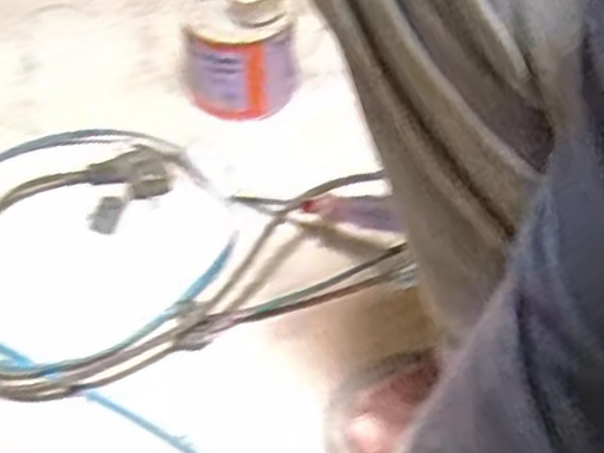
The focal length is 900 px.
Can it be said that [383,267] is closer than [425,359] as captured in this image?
No

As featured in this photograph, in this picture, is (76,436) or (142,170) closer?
(76,436)

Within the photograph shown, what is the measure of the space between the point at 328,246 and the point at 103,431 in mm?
221

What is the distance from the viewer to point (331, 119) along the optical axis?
80.6cm

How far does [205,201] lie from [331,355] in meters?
0.171

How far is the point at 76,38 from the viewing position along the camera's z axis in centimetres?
90.9

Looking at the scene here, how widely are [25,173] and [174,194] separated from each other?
0.132 metres

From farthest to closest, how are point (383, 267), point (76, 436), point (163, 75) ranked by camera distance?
point (163, 75)
point (383, 267)
point (76, 436)

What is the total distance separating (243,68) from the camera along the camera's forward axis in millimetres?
751

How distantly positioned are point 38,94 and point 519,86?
0.633 meters

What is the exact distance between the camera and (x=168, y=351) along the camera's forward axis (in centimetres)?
63.5

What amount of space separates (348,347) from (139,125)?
0.287m

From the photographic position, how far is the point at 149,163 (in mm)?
742

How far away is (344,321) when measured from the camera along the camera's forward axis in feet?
2.160

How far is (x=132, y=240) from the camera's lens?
721 mm

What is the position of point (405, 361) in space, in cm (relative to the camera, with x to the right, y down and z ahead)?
(6.8, 8.8, 60.4)

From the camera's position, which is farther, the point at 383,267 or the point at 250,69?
the point at 250,69

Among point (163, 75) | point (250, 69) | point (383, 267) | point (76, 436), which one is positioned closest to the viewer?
point (76, 436)

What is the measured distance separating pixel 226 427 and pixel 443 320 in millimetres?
195

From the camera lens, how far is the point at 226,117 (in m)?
0.798

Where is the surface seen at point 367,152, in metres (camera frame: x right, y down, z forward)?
(0.058, -0.066, 0.788)

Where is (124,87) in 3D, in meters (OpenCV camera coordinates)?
(-0.172, -0.134, 0.852)

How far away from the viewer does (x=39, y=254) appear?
2.313 feet
